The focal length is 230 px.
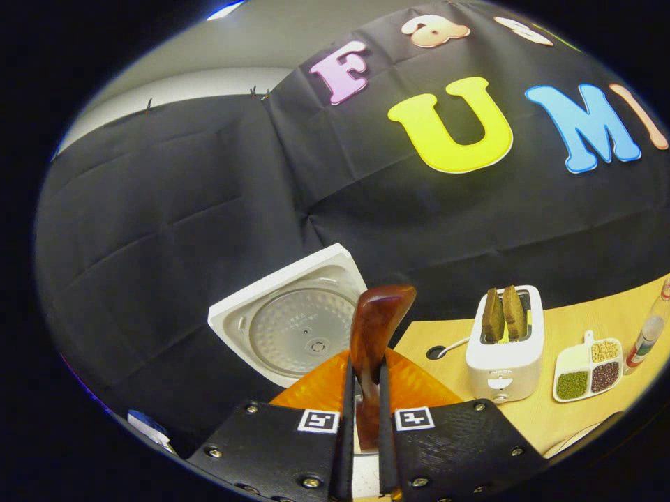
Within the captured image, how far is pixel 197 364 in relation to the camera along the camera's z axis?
701 mm

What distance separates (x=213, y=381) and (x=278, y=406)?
99.4 cm

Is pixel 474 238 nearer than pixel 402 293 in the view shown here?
No

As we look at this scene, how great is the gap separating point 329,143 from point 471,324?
33.36 inches

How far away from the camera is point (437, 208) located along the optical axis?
2.028ft

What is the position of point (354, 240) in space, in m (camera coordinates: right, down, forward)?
(0.070, -0.042, 0.827)

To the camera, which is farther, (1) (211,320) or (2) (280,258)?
(2) (280,258)

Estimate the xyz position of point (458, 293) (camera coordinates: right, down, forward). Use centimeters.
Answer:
(41.6, 16.7, 66.6)

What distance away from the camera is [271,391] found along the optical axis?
834 millimetres

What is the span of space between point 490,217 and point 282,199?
0.83 metres

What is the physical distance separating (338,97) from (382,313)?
0.89 m

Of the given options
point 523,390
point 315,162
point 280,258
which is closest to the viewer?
point 523,390

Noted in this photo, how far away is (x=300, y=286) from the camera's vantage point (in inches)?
12.44

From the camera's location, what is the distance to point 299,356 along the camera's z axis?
34.2 cm

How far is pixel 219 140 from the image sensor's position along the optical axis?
0.88 m

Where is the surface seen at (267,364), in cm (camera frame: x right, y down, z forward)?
(-12.0, 21.3, 32.1)

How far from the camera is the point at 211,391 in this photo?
66.5cm

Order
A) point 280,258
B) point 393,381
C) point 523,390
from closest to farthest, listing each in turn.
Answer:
point 393,381 < point 523,390 < point 280,258

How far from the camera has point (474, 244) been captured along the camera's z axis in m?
0.59

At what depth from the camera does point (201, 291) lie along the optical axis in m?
0.82

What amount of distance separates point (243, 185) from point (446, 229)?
0.89 metres

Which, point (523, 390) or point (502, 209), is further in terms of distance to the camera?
point (502, 209)

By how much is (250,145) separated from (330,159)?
1.701 feet
